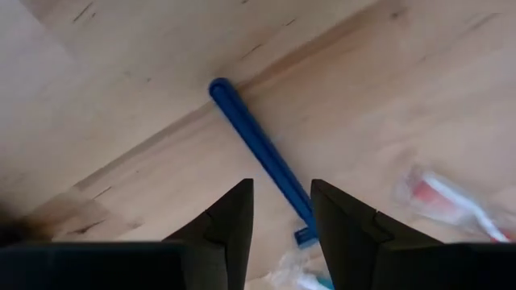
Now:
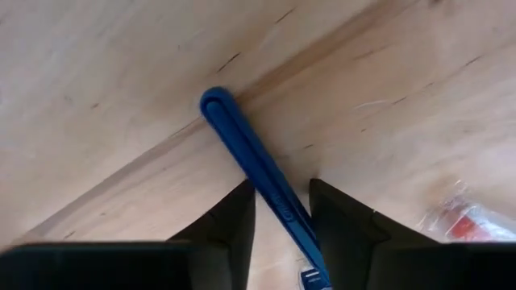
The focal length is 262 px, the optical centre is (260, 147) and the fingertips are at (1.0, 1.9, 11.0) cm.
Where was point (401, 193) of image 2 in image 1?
[374, 161]
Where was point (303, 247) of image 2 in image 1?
[297, 205]
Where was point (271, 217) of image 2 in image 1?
[269, 183]
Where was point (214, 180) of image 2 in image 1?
[222, 149]
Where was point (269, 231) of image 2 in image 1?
[268, 197]
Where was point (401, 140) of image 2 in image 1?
[373, 118]
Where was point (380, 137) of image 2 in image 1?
[356, 115]
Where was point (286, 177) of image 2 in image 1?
[281, 152]
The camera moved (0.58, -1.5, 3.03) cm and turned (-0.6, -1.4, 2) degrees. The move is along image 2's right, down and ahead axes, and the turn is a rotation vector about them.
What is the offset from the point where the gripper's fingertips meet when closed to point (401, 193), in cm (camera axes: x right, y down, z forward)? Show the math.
Same point in image 1: (374, 161)
Lens distortion: small
With the camera's turn undone = (374, 161) rotated by (0.6, 1.4, -2) degrees = (382, 154)
Shift in y = 154 - 193 = -39 px
Pixels from centre = 154 - 147 = 7 px
Depth = (focal length * move down - pixels from centre * move ahead) / shift = (262 * (-1.5) - 7 * 3.03) / (-39) = (-393 - 21.21) / (-39) = -414.21 / (-39) = 10.6 cm
Right of the camera = (x - centre x) * depth / focal length = (401 - 260) * 10.6 / 262 = 5.7 cm
Down from the camera = (y - centre y) * depth / focal length = (193 - 147) * 10.6 / 262 = 1.9 cm
From the fingertips = (right, down, depth) - fingertips = (5.7, 1.9, 10.6) - (1.0, 1.9, 11.0) = (4.7, 0.0, -0.4) cm
Would closing now pinch that exact spot? maybe
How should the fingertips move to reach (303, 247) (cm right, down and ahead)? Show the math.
Same point in image 1: (297, 205)
Lens distortion: small
With the camera's turn undone = (297, 205) rotated by (0.6, 1.4, -2) degrees = (305, 201)
Shift in y = 201 - 247 = -46 px
Pixels from centre = 201 - 147 = 54 px
Depth = (focal length * move down - pixels from centre * move ahead) / shift = (262 * (-1.5) - 54 * 3.03) / (-46) = (-393 - 163.62) / (-46) = -556.62 / (-46) = 12.1 cm
Right of the camera = (x - centre x) * depth / focal length = (303 - 260) * 12.1 / 262 = 2.0 cm
Down from the camera = (y - centre y) * depth / focal length = (247 - 147) * 12.1 / 262 = 4.6 cm
From the fingertips = (right, down, depth) - fingertips = (2.0, 4.6, 12.1) - (1.0, 1.9, 11.0) = (1.0, 2.7, 1.1) cm
Would closing now pinch that exact spot? no
